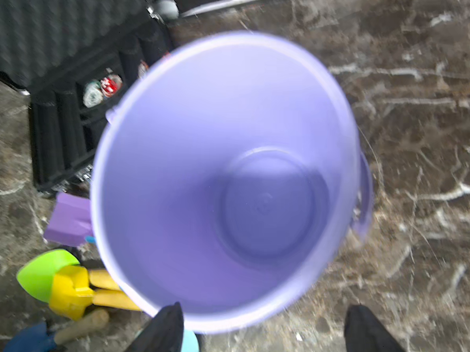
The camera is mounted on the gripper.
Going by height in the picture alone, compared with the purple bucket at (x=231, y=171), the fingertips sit lower.
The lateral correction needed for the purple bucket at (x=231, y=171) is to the left.
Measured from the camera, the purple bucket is 378 millimeters away.
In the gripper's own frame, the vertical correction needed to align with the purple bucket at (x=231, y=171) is 90 millimeters down.
